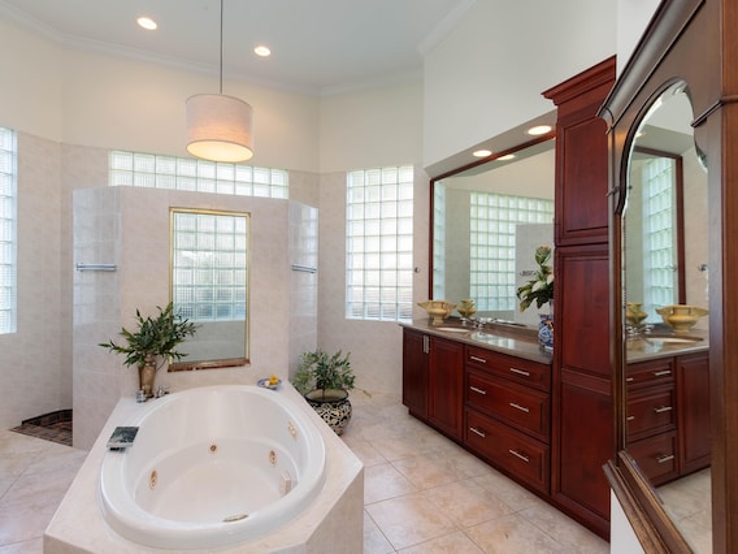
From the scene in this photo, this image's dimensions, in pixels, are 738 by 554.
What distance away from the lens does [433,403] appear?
3.22 meters

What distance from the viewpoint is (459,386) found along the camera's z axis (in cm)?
292

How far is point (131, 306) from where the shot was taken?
2740 mm

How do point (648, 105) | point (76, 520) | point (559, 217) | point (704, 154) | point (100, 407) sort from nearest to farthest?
point (704, 154)
point (648, 105)
point (76, 520)
point (559, 217)
point (100, 407)

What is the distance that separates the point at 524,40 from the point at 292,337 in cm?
286

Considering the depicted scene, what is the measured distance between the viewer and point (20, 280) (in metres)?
3.18

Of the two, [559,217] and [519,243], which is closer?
[559,217]

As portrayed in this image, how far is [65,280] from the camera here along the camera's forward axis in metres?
3.49

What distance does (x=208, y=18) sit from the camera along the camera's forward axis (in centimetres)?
327

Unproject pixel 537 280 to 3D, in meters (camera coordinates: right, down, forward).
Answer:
(1.16, 0.02, 2.66)

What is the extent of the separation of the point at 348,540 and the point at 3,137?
13.6 feet

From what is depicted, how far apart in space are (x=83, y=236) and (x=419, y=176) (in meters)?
3.16

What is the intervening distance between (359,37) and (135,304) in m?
3.10

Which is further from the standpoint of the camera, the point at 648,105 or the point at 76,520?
the point at 76,520

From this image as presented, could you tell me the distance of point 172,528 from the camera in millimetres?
1245

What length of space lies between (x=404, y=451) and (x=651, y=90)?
2.71m

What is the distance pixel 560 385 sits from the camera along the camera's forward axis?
7.13ft

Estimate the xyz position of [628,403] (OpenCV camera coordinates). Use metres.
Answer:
(0.78, 0.38, 1.17)

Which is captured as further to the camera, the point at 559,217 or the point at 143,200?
the point at 143,200

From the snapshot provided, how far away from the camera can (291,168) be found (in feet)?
14.5

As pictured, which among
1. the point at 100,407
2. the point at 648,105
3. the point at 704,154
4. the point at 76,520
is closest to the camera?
the point at 704,154

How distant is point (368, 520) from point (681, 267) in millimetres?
1985

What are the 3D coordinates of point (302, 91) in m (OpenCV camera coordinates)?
(-0.81, -2.22, 4.46)
